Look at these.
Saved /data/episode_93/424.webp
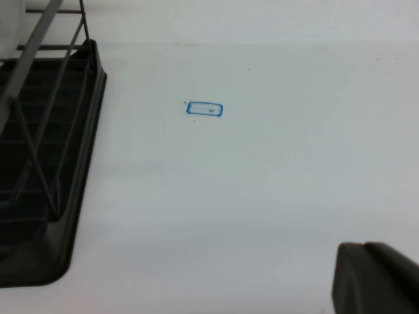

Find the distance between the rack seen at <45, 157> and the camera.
Approximately 32.6 centimetres
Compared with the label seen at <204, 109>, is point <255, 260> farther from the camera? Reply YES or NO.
NO
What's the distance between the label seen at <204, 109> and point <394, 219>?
Approximately 20.8 centimetres
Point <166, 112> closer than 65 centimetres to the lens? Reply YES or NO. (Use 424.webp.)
YES
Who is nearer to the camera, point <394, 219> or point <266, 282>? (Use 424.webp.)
Point <266, 282>
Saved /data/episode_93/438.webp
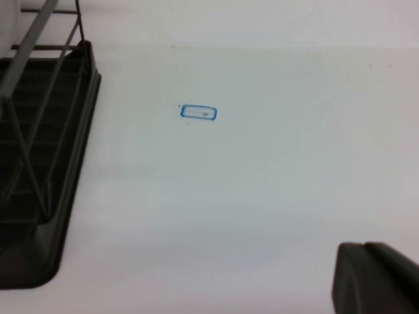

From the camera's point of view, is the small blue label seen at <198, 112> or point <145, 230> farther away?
The small blue label seen at <198, 112>
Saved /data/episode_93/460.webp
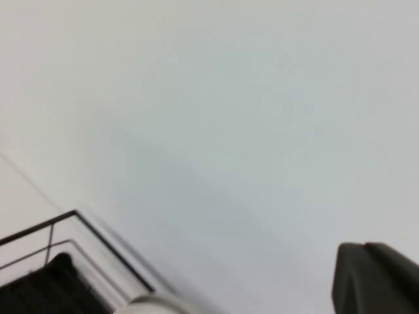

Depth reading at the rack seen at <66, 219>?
Approximately 61.4 centimetres
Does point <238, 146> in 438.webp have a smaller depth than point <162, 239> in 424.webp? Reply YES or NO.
NO
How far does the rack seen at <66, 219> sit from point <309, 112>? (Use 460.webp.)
Approximately 42.4 centimetres
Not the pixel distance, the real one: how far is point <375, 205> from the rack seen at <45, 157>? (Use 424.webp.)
Approximately 27.5 centimetres
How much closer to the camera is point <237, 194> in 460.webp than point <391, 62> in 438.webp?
7.3 centimetres
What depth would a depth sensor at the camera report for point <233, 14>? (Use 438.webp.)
Approximately 50.6 centimetres
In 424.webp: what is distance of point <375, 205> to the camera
Approximately 32.9 centimetres
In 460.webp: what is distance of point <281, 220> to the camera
Approximately 41.6 centimetres
